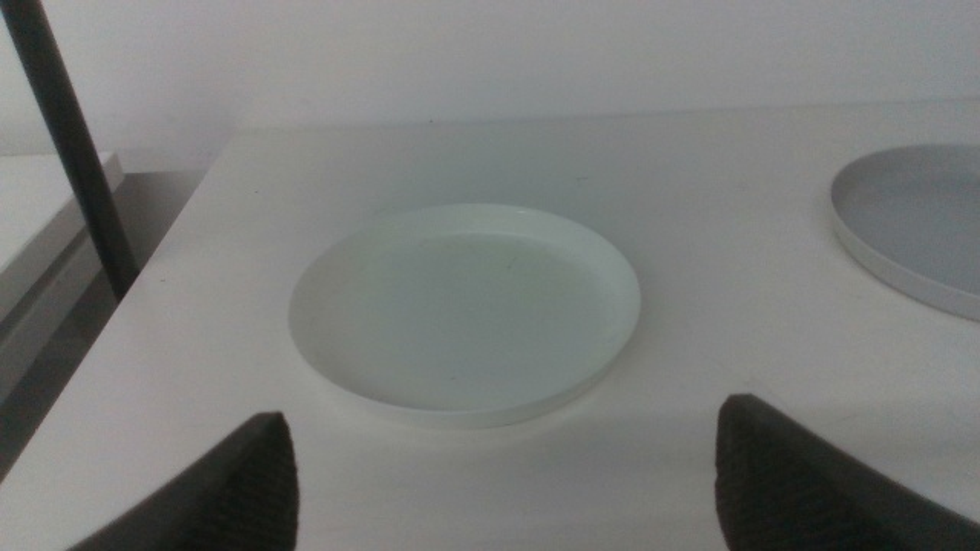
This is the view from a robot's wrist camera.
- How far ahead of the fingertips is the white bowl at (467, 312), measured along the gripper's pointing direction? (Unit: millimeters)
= 254
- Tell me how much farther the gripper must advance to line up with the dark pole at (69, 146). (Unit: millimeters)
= 280
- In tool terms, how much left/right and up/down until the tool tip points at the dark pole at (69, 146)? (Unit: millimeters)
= left 233, then up 3
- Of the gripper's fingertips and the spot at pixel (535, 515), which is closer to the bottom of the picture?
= the spot at pixel (535, 515)
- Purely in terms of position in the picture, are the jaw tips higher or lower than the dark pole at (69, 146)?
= lower
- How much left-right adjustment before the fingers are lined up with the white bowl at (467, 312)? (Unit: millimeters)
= left 16
